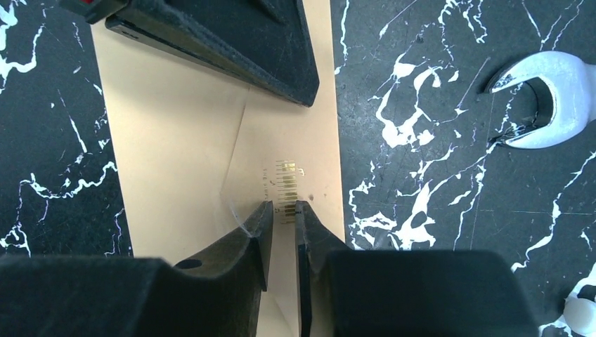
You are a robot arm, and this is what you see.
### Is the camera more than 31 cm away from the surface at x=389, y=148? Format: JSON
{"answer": false}

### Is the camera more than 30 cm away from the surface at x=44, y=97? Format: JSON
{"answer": false}

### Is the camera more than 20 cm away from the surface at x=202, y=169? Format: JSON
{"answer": false}

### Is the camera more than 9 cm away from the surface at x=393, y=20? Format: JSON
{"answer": true}

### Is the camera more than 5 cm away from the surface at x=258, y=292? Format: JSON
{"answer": true}

